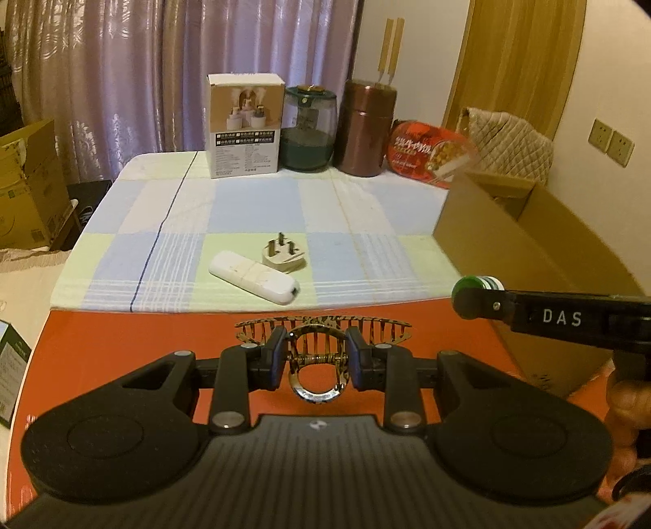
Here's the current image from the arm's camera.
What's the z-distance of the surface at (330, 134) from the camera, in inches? 23.0 inches
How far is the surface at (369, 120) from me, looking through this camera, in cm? 55.7 centimeters
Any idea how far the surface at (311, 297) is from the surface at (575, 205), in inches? 38.6 inches
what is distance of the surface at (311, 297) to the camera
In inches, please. 14.3 inches
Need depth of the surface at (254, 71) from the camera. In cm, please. 119.7 centimeters
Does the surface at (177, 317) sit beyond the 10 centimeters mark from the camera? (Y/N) Y
